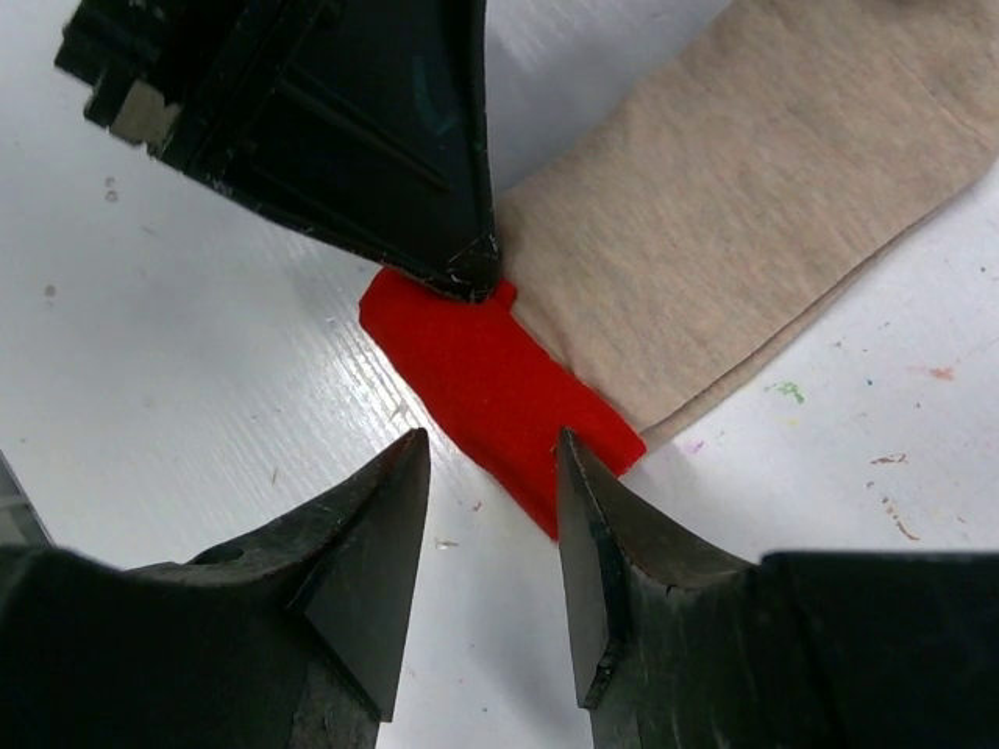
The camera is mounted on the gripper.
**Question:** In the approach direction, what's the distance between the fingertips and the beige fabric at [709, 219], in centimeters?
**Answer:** Around 6.3 cm.

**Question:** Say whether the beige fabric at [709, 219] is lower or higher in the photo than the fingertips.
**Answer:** Higher.

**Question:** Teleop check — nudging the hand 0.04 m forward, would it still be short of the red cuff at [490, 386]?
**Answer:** Nope.

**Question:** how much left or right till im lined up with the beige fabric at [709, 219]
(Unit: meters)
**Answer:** 0.060 m right.

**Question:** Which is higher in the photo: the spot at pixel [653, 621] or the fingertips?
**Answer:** The fingertips.

